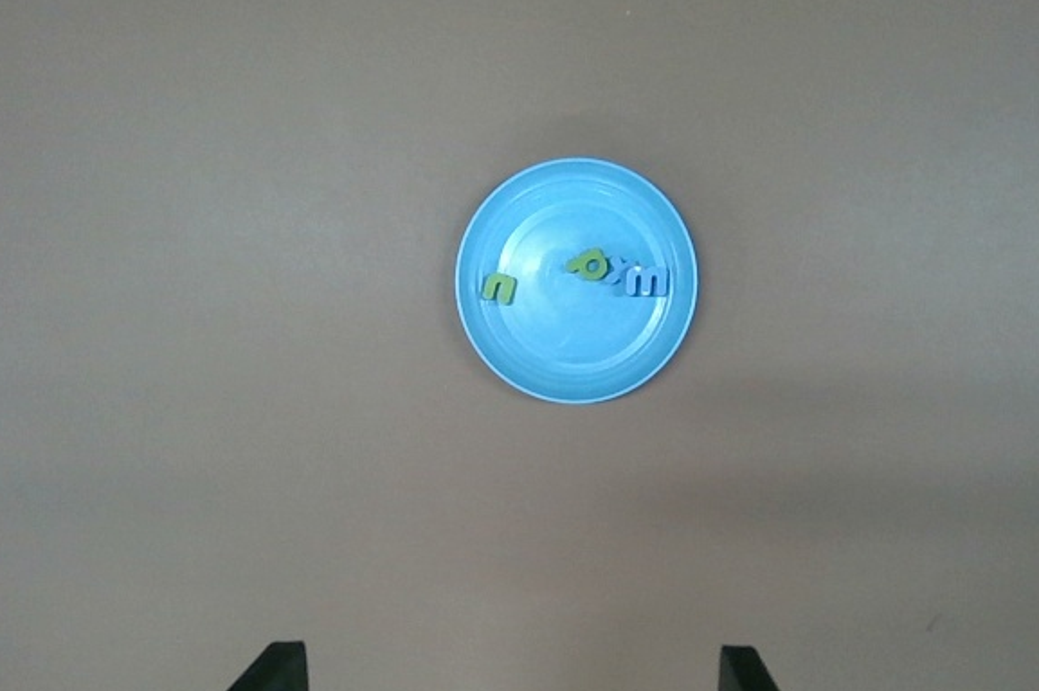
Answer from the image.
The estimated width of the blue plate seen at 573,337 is 7.8 inches.
